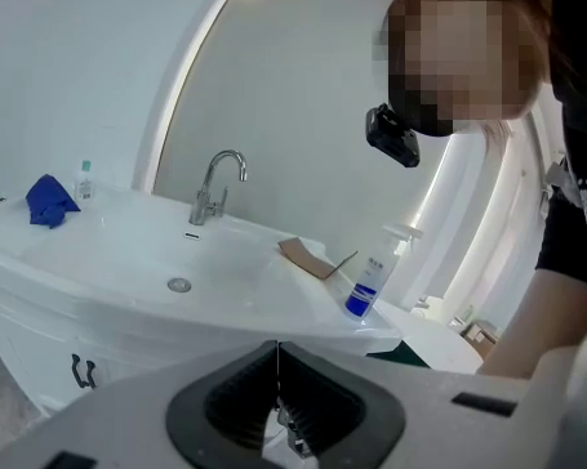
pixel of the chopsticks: No chopsticks in view
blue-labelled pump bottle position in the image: (368,284)
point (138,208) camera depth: 51.7 centimeters
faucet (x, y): (199,209)
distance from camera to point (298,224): 100.6 centimeters
